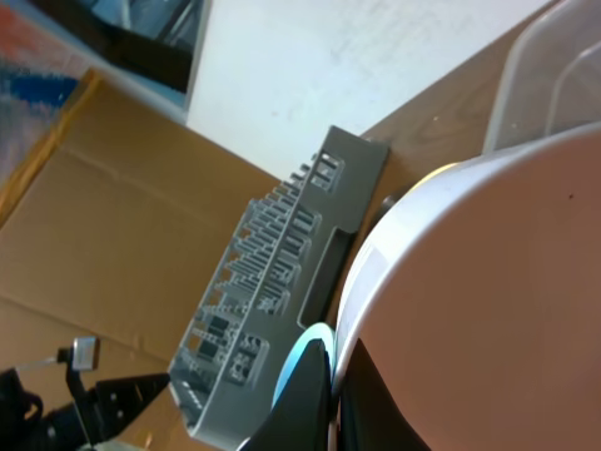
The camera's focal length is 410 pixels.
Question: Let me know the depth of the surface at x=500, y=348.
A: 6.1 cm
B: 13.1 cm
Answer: B

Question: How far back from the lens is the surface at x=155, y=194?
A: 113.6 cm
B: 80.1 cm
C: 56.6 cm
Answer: A

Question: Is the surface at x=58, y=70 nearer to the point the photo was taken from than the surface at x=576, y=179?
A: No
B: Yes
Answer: A

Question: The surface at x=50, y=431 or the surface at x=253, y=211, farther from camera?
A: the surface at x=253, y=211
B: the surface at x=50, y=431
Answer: A

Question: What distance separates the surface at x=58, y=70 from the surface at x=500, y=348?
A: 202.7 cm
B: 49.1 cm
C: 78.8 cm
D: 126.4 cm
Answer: D

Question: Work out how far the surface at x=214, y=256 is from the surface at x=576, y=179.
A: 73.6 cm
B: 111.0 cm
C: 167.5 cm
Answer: B

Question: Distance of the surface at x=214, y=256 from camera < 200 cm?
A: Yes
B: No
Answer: A

